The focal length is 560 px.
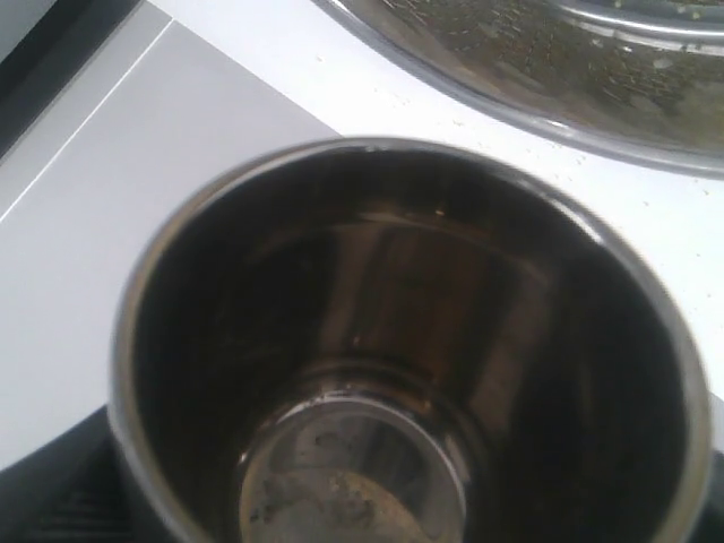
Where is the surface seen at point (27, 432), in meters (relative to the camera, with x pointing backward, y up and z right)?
(-0.391, -0.129, -0.231)

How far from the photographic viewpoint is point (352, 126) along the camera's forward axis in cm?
40.9

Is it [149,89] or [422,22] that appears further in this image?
[149,89]

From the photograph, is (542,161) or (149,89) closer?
(542,161)

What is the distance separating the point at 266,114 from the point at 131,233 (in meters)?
0.141

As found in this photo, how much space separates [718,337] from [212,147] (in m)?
0.377

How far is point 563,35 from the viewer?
16.0cm

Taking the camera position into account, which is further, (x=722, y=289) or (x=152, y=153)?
(x=152, y=153)

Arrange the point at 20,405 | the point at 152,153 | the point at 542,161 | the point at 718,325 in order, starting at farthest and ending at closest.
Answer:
the point at 152,153, the point at 20,405, the point at 718,325, the point at 542,161

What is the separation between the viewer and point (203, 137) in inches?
17.75

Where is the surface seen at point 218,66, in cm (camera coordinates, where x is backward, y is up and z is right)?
(-46.0, 14.8, -11.6)

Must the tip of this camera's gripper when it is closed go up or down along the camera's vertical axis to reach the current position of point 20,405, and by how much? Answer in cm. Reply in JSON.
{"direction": "down", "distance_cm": 8.0}

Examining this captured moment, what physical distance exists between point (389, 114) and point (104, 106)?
0.247m

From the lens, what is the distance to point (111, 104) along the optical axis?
45.3 centimetres

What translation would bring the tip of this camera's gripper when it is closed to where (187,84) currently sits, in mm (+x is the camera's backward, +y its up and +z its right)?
(-340, 165, -143)

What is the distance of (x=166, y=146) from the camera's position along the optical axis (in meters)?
0.448

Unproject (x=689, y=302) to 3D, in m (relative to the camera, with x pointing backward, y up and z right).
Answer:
(-0.322, -0.032, 0.189)

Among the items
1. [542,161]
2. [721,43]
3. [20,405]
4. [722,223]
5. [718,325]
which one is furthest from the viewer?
[20,405]

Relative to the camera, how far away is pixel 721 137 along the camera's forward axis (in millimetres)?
188

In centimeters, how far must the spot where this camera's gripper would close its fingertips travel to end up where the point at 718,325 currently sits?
29.1

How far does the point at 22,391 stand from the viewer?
0.396 m

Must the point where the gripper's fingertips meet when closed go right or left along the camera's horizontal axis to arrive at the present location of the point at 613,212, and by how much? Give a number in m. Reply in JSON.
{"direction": "right", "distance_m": 0.130}

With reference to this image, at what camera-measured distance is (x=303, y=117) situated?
45.5 cm

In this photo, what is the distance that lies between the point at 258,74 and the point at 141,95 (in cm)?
9.8

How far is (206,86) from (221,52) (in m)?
0.031

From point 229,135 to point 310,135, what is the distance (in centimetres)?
6.6

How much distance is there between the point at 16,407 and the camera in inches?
15.50
